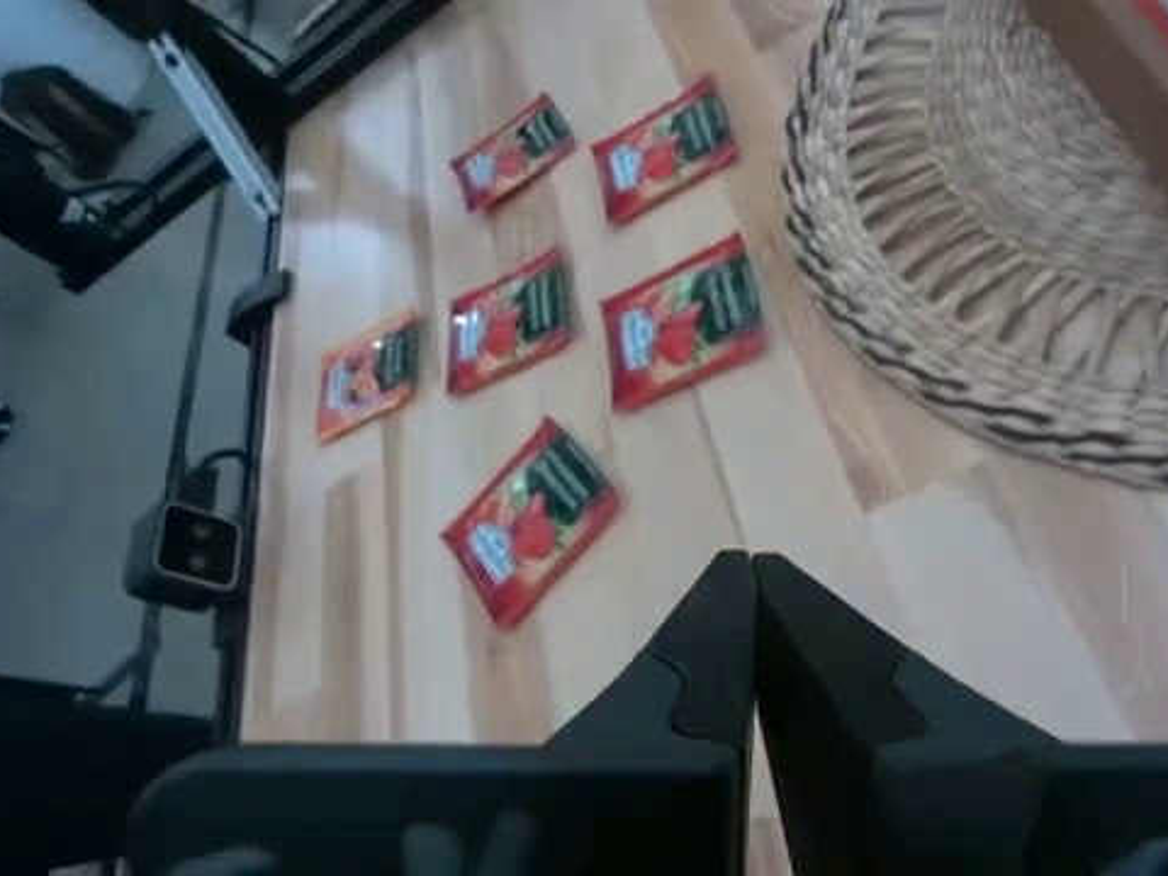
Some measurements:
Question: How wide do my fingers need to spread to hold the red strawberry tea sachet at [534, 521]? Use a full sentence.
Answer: The width across the red strawberry tea sachet at [534, 521] works out to 74 mm.

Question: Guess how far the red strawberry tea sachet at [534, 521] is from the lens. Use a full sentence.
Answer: From where the picture was taken, the red strawberry tea sachet at [534, 521] is about 339 mm away.

